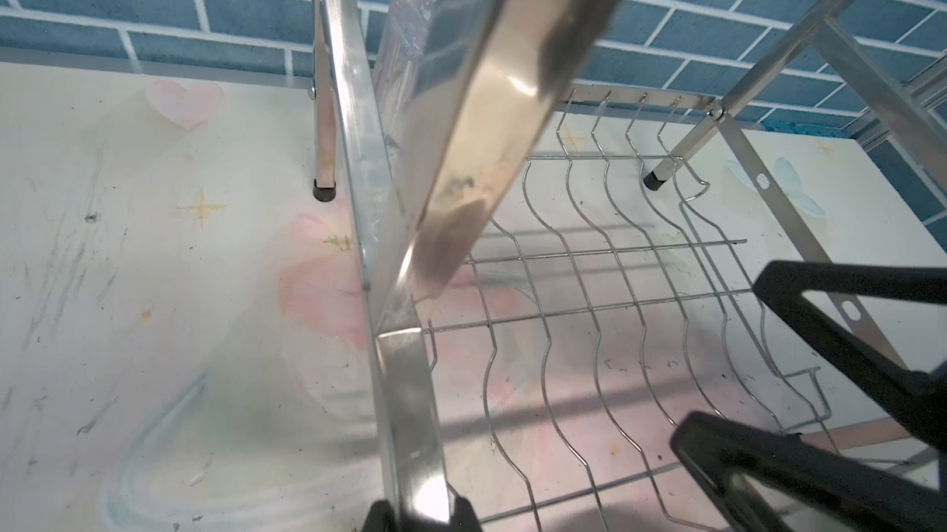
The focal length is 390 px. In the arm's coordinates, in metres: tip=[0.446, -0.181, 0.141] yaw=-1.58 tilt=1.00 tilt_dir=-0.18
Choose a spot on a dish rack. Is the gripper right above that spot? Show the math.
Dish rack: at (489, 167)
Going straight down, the gripper lands at: (414, 517)
Offset right in the picture ≈ -0.004 m
Offset up in the picture ≈ 0.043 m
Picture right, in the arm's axes = (cos(yaw), sin(yaw)) = (cos(-1.58), sin(-1.58)) = (-0.009, -1.000)
Picture up, in the arm's axes = (-sin(yaw), cos(yaw)) = (1.000, -0.009)
Move = offset right * picture right + offset up * picture up = -0.004 * (-0.009, -1.000) + 0.043 * (1.000, -0.009) = (0.043, 0.004) m
New position = tip + move = (0.446, -0.181) + (0.043, 0.004) = (0.489, -0.177) m
Length of the move = sqrt(0.043^2 + 0.004^2) = 0.043 m
Lined up (within 0.02 m)? 0.043 >= 0.02, so no
